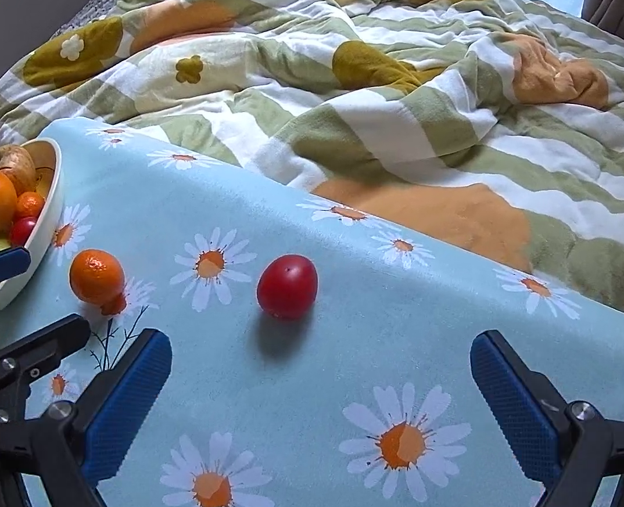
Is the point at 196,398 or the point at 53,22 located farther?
the point at 53,22

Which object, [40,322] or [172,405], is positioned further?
[40,322]

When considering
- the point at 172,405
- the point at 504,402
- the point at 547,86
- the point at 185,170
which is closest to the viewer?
the point at 504,402

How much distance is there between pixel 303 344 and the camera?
182 mm

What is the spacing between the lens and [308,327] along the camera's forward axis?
185mm

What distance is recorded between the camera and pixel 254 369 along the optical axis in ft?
0.587

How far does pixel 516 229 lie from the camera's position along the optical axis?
13.35 inches

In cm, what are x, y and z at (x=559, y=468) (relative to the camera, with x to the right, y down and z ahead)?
(5.5, 5.0, 5.5)

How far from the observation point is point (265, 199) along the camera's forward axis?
0.234 metres

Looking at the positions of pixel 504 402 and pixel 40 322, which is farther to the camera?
pixel 40 322

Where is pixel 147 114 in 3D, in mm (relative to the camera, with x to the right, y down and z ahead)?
(-335, -278, 629)

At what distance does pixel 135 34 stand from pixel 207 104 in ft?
1.209

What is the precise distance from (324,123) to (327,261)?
25.4cm

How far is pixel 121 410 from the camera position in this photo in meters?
0.079

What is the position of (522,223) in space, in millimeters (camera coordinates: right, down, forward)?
(231, -30, 343)

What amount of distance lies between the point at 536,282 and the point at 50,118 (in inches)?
38.25

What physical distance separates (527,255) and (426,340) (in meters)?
0.222

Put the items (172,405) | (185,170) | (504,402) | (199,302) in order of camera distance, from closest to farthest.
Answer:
(504,402) < (172,405) < (199,302) < (185,170)

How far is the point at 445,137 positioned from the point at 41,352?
0.461 metres

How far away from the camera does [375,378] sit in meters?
0.167

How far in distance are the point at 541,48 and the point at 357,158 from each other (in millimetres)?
478

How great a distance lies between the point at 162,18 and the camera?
2.162ft

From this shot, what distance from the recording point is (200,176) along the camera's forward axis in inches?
10.06
